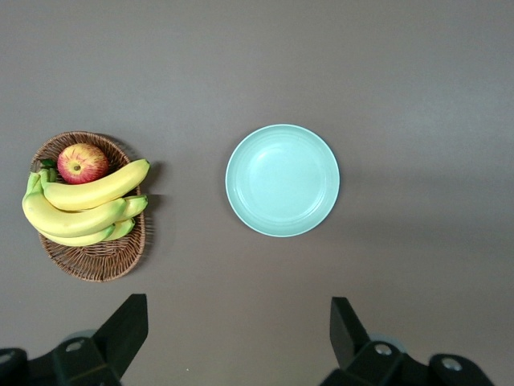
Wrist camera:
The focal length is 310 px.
Question: Which word should not go in the gap of 'in real life, the mint-green plate located at (x=283, y=170) is ___ than the red-yellow apple', bigger or smaller?
Answer: Smaller.

Question: Does dragging the wicker basket located at (x=106, y=260) leftward take it away from the middle of the image?
Answer: Yes.

Question: With columns numbered from the left edge, is the column shift that would bring the red-yellow apple to the centre positive or negative?
Answer: Positive.

Question: If both sat the same distance from one lamp, which of the red-yellow apple or the mint-green plate located at (x=283, y=170) would cast the larger shadow?
Answer: The mint-green plate.

